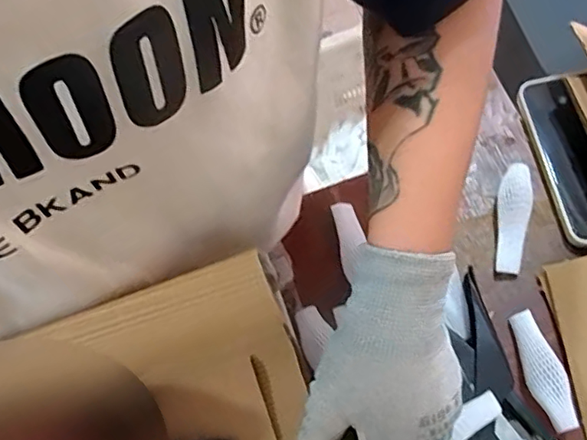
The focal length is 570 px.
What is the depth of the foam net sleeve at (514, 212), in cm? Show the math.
Opposite edges: (515, 162), (513, 277)
Physical size ≈ 8.9 cm
Size in pixels = √((515 - 513)² + (277 - 162)²) = 115 px
Depth = focal length × physical size / size in pixels = 570 × 8.9 / 115 = 44.1 cm
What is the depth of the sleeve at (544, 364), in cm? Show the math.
Opposite edges: (516, 313), (570, 431)
Physical size ≈ 9.2 cm
Size in pixels = √((570 - 516)² + (431 - 313)²) = 130 px
Depth = focal length × physical size / size in pixels = 570 × 9.2 / 130 = 40.3 cm
